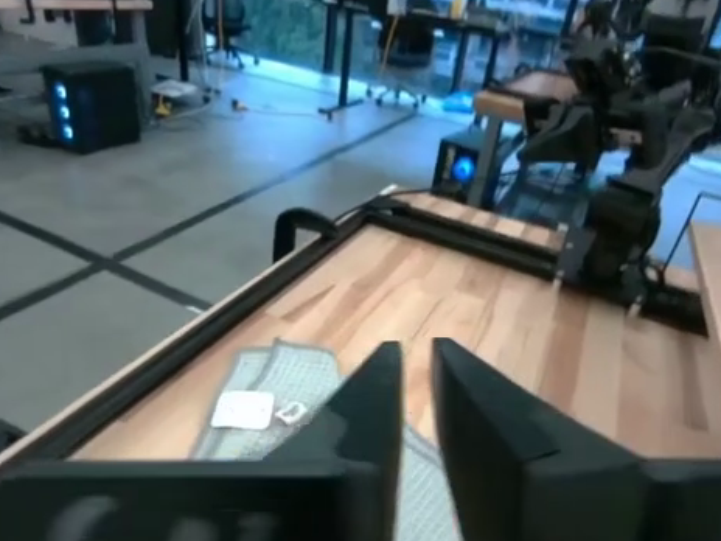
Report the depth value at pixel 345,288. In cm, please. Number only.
66.3
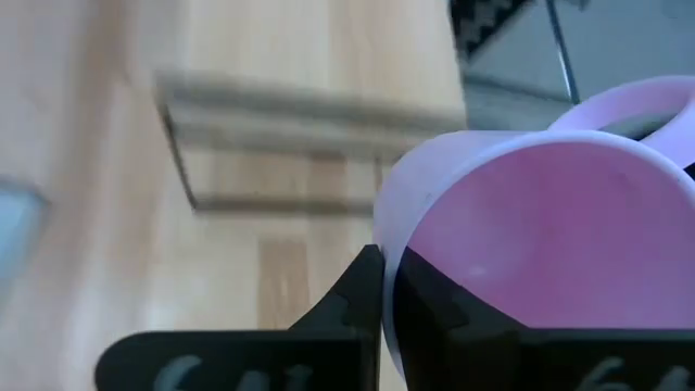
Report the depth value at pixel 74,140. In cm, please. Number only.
30.3
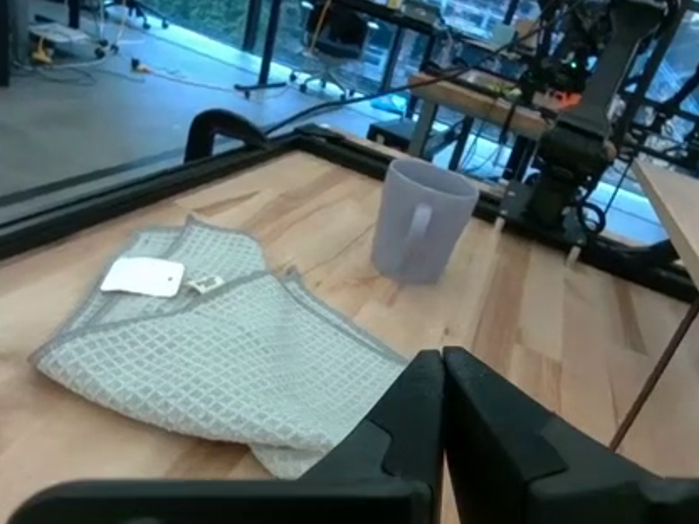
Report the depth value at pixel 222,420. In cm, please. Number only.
28.1
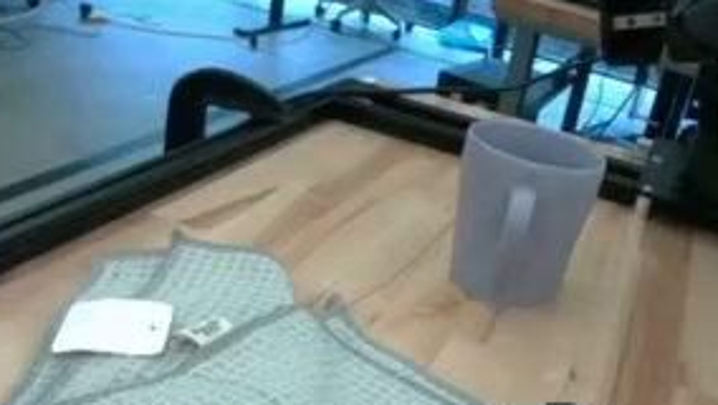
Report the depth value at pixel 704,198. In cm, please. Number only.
70.9
